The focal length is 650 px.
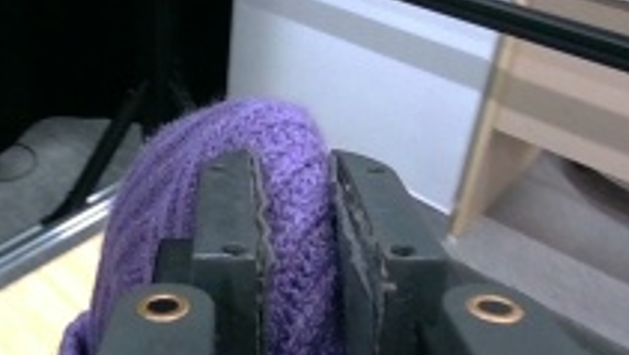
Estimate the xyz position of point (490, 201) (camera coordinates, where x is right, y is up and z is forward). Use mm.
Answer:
(452, -61, 1758)

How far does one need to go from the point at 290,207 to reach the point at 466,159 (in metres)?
1.478

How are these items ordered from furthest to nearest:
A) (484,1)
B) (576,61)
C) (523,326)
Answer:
(576,61), (484,1), (523,326)

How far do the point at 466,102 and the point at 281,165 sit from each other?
1402mm

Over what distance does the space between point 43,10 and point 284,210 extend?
162.4 centimetres

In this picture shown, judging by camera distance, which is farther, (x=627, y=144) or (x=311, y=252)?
(x=627, y=144)

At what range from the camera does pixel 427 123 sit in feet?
5.104

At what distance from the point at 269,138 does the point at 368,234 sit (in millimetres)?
43

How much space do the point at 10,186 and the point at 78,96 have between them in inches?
12.18

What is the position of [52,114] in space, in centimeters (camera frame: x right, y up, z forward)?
(-72.2, 17.2, 170.8)

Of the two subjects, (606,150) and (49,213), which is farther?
(49,213)

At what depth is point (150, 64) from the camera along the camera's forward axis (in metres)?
1.534

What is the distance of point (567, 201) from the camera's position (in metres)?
1.830

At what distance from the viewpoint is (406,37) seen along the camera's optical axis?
58.20 inches

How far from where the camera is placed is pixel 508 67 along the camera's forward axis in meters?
1.393

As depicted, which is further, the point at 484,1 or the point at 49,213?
the point at 49,213

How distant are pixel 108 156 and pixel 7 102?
0.304m

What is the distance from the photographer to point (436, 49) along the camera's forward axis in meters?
1.449

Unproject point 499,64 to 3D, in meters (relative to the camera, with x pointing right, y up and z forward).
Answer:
(0.376, 0.235, 1.387)

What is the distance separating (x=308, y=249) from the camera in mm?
97

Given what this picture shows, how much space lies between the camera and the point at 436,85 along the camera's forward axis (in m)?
1.493

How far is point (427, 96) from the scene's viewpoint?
4.989ft

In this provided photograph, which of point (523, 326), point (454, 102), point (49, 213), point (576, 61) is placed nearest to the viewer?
point (523, 326)
